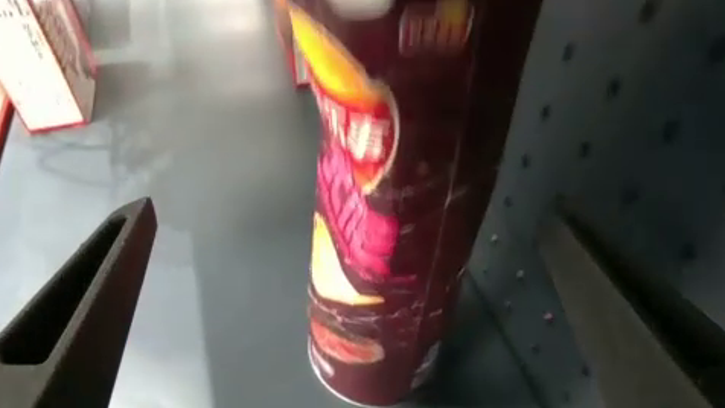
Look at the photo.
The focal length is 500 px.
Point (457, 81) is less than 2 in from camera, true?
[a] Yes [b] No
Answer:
b
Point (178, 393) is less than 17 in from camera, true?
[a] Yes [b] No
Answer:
a
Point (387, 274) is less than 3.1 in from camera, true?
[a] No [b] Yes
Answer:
a
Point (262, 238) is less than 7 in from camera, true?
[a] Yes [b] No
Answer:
b
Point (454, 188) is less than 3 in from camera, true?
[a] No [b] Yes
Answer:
a
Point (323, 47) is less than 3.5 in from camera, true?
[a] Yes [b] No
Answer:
b
